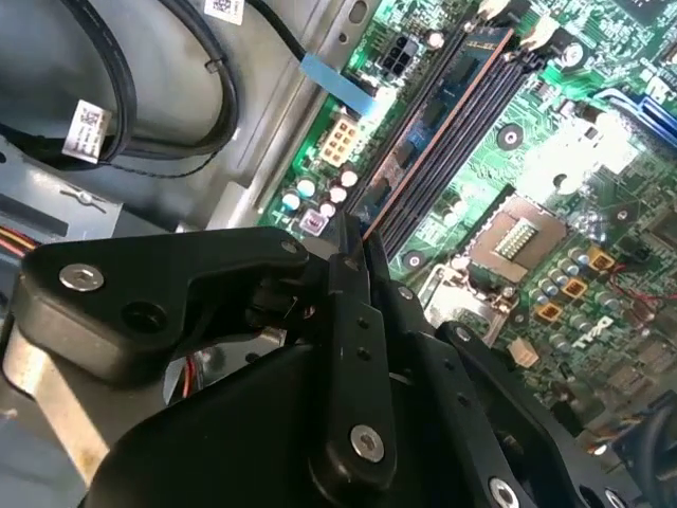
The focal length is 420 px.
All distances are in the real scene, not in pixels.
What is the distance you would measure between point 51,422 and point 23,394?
0.010 meters

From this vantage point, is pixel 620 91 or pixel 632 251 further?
pixel 632 251

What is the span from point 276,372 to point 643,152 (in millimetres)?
205

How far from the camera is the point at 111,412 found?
0.062m

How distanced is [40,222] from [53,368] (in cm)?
12.3

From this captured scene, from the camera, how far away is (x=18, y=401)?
72 mm

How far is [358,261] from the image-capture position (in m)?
0.127

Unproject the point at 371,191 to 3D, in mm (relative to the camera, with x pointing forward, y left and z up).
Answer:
(184, -15, 27)

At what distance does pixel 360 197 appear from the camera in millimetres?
191

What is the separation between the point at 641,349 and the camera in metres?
0.248

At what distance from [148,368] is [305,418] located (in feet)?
0.088

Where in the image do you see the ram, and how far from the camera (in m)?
[439, 118], 0.161 m

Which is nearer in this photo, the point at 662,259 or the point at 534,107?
the point at 534,107

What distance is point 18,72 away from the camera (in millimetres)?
187

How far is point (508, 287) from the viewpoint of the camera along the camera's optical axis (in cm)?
22.7

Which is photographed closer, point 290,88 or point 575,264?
point 290,88

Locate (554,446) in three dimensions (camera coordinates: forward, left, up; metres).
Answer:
(0.086, -0.045, -0.040)

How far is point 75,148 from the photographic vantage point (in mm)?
174
